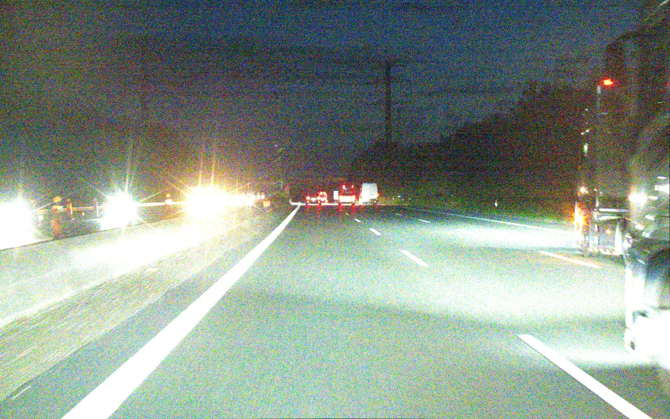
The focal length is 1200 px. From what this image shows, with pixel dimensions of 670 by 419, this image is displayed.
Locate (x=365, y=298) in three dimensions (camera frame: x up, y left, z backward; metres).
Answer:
(-1.28, -0.46, -16.71)

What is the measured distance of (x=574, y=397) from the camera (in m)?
8.83

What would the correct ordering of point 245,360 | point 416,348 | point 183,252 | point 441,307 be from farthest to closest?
1. point 183,252
2. point 441,307
3. point 416,348
4. point 245,360

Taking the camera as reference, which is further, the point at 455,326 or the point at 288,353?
the point at 455,326

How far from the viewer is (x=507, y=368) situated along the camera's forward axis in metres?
10.2

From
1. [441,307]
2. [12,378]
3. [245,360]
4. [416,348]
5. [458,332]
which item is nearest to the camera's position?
[12,378]

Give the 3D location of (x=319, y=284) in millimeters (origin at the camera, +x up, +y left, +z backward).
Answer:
(-1246, 211, -19092)

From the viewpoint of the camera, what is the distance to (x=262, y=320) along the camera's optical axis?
45.3 ft

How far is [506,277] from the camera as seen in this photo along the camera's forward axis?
20.7 m

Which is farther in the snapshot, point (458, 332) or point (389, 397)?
point (458, 332)

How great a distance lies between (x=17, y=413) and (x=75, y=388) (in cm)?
117

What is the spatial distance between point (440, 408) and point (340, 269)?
46.5 ft

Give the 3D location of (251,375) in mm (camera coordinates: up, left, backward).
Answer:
(-1377, 663, -9721)

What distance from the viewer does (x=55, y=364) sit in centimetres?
1029

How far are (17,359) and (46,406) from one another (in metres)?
2.32

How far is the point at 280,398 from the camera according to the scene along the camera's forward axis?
8.75 m

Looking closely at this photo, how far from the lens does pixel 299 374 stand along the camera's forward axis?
9.86m

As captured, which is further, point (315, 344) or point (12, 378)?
point (315, 344)

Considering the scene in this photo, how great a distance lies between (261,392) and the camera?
29.3 feet

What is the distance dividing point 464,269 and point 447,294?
5585mm

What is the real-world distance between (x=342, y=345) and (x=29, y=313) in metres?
4.39

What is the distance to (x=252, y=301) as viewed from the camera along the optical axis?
16.1 m

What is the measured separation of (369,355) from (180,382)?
224 centimetres
